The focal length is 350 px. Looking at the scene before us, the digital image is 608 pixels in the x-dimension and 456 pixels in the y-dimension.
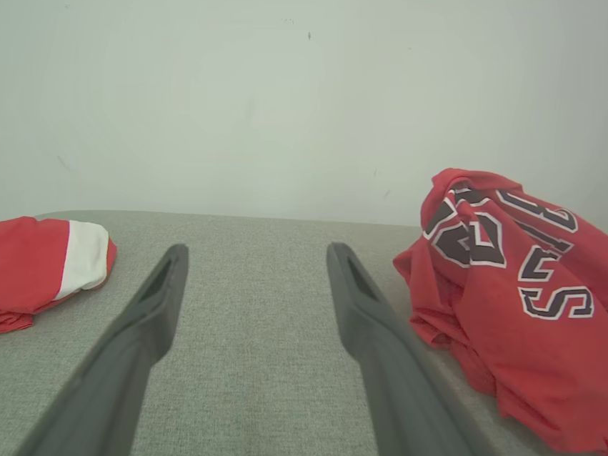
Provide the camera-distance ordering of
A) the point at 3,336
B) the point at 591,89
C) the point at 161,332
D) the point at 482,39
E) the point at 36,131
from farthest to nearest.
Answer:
the point at 591,89 > the point at 482,39 > the point at 36,131 > the point at 3,336 > the point at 161,332

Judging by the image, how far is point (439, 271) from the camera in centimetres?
26.8

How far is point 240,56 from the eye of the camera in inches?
21.51

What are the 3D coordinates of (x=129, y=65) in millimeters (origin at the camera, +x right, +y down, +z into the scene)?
(-273, -258, 518)

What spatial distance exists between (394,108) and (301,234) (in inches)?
12.61

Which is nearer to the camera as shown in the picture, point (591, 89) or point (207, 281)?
point (207, 281)

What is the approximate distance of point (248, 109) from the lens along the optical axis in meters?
0.579

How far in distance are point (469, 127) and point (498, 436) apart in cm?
55.8

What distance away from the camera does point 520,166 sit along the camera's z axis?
0.708m

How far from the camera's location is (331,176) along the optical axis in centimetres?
65.0

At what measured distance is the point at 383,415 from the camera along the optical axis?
0.070 metres

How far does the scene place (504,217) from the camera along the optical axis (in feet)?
0.872

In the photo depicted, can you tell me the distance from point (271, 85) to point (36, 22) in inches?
14.58

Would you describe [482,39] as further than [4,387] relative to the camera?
Yes

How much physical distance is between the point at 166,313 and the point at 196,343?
0.187 metres

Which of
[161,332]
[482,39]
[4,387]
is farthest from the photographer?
[482,39]

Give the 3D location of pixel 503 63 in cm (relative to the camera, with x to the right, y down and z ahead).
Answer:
(33.0, -27.5, 62.9)

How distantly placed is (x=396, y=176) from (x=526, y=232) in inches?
16.05

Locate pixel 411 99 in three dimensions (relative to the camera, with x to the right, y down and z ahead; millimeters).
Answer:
(180, -217, 623)

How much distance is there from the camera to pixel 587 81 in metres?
0.667

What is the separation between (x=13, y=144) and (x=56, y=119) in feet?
0.298

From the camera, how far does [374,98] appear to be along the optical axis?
2.003ft

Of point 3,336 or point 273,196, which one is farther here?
point 273,196
